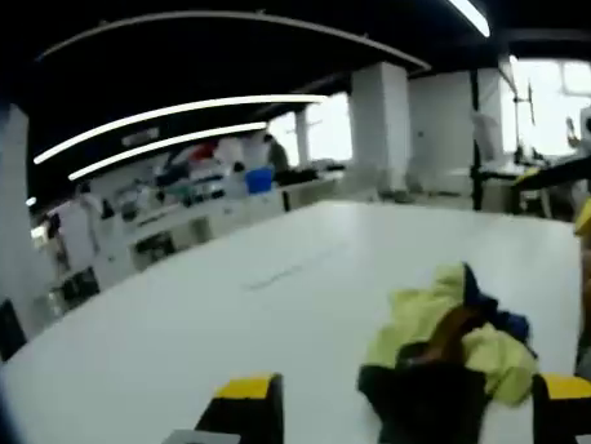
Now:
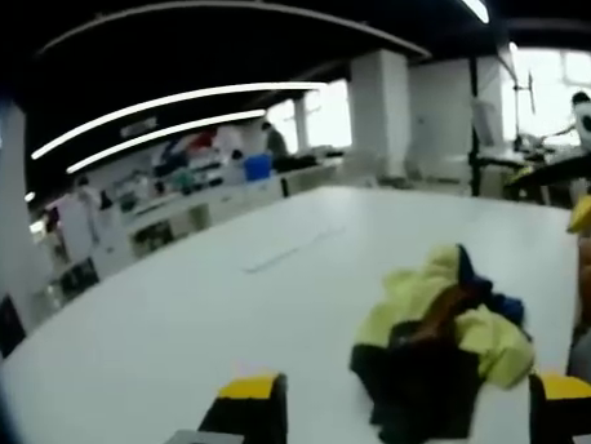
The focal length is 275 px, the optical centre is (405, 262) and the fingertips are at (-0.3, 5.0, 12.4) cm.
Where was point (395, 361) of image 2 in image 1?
[404, 382]
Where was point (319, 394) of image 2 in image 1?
[326, 413]
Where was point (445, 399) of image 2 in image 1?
[453, 419]
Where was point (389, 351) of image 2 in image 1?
[397, 372]
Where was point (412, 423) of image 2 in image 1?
[420, 443]
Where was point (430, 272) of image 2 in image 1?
[436, 293]
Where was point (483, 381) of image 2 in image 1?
[489, 400]
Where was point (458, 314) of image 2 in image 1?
[465, 334]
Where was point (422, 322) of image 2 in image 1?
[429, 343]
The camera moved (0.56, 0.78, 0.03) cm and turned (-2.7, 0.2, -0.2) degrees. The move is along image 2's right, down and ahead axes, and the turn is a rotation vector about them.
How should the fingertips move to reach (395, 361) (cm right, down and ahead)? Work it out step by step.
Same point in image 1: (404, 382)
Lens distortion: small
With the camera's turn undone = (404, 382) rotated by (2.7, -0.2, 0.2) degrees = (403, 367)
Disparity in x = 403 - 395 = 8 px, too small to triangulate
Depth by eye ~ 22.7 cm
Right of the camera ~ -0.9 cm
Down from the camera ~ 8.5 cm
Offset = (right, down, depth) - fingertips = (-0.9, 8.5, 22.7) - (-0.3, 5.0, 12.4) = (-0.6, 3.5, 10.3) cm
Between the fingers? no
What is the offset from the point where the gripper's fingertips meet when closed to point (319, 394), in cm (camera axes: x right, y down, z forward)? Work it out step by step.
Same point in image 1: (326, 413)
Lens distortion: too large to triangulate
Depth by eye ~ 24.5 cm
Right of the camera ~ -8.7 cm
Down from the camera ~ 13.3 cm
Offset = (right, down, depth) - fingertips = (-8.7, 13.3, 24.5) - (-0.3, 5.0, 12.4) = (-8.4, 8.3, 12.1) cm
Between the fingers? no
